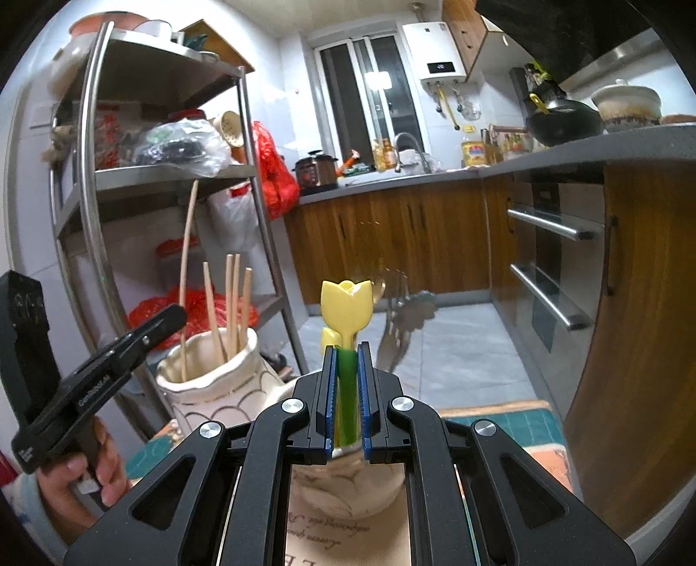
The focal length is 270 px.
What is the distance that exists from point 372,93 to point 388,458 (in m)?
2.386

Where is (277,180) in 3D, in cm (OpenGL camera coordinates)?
(-37.7, 57.3, -132.5)

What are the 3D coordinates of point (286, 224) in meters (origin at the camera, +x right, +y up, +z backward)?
(-0.384, 0.401, -1.622)

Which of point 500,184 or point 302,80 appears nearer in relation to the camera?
point 500,184

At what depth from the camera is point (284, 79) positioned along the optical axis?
1.643 meters

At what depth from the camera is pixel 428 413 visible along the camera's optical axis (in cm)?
7.4

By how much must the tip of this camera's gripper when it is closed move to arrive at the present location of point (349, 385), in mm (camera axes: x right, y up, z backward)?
(0, -8, 12)

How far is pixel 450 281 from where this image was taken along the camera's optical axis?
1.495 metres

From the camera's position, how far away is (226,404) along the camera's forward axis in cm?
14.0

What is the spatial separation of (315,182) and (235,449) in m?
1.692

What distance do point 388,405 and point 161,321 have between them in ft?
0.529

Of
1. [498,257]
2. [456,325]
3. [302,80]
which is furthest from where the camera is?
[302,80]

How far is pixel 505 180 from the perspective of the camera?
0.883 m

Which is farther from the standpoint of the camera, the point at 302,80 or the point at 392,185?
the point at 302,80

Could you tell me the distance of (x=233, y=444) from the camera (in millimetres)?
67

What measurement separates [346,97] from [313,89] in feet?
0.955

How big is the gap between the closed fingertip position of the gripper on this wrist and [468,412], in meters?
0.173

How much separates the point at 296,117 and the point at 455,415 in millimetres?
2153

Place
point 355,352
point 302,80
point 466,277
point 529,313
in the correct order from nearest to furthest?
point 355,352
point 529,313
point 466,277
point 302,80

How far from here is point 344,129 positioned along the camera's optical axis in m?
1.947

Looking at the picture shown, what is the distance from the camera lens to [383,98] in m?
1.777

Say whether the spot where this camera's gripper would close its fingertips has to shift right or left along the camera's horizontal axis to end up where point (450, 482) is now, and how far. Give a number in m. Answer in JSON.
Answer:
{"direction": "right", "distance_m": 0.023}

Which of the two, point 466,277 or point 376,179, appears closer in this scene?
point 466,277

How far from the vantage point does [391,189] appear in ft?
4.585

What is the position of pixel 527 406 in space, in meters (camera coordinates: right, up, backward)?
(0.178, -0.117, -0.203)

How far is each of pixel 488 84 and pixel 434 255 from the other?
1.285 m

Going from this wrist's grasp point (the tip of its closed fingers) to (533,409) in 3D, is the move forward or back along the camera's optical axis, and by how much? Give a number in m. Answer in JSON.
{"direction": "forward", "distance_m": 0.067}
